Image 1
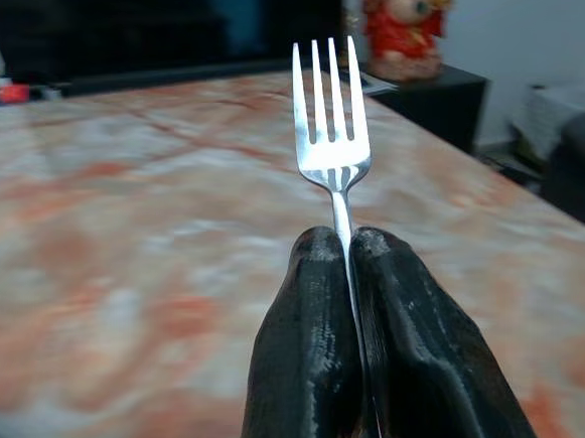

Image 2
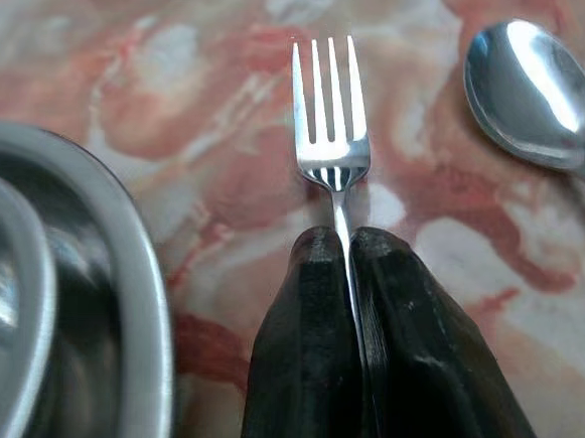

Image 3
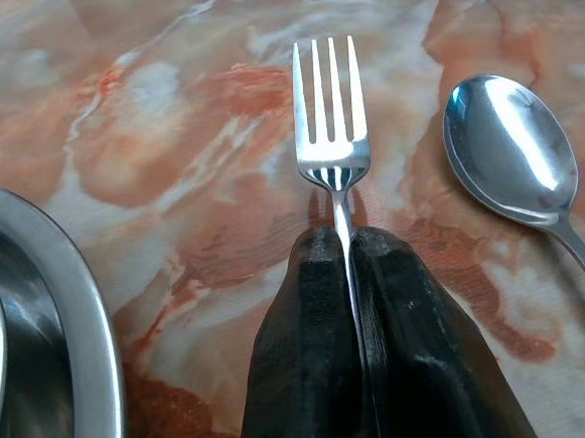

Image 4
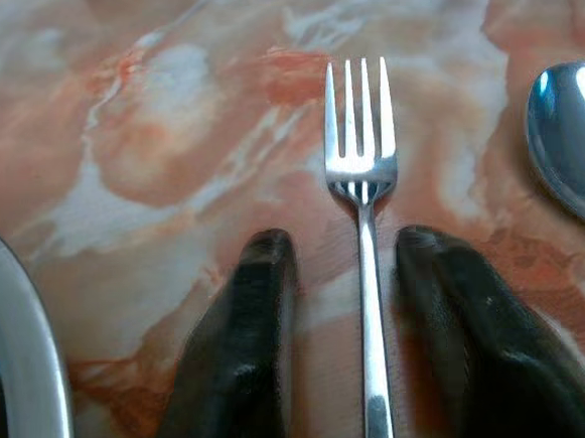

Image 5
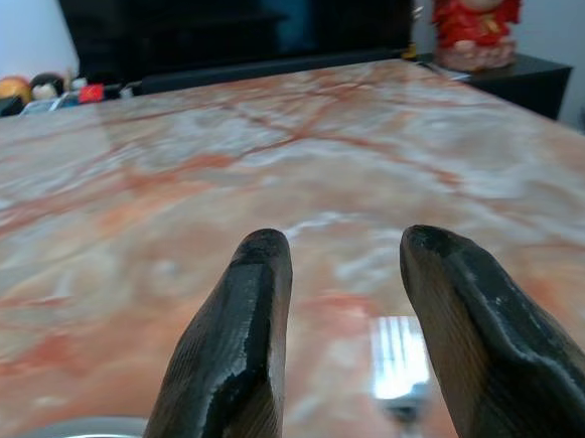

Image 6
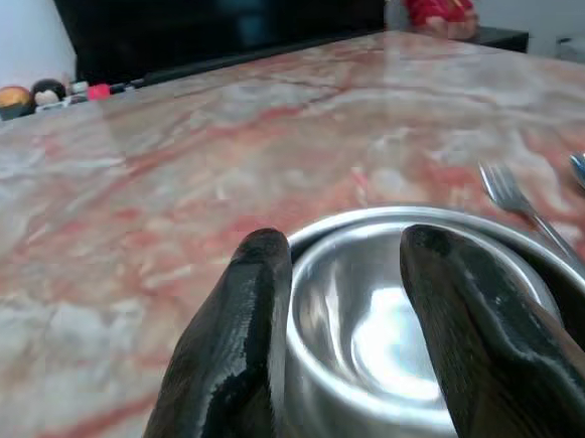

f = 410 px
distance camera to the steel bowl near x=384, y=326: 21.2 cm.
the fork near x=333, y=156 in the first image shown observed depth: 12.6 cm.
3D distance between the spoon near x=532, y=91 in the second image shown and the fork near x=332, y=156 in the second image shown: 6.7 cm.
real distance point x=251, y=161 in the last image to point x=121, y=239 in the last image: 15.9 cm.
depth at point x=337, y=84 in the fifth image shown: 73.4 cm.
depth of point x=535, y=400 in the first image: 22.3 cm.
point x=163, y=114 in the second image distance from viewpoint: 17.7 cm.
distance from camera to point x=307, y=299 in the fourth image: 10.9 cm.
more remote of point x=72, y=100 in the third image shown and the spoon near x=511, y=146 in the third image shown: Point x=72, y=100 in the third image shown.
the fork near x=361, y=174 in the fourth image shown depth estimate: 13.1 cm.
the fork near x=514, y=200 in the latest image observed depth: 30.8 cm.
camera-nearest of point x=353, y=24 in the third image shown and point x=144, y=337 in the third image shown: Point x=144, y=337 in the third image shown.
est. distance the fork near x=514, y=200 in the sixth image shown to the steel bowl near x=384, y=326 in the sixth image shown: 17.2 cm.
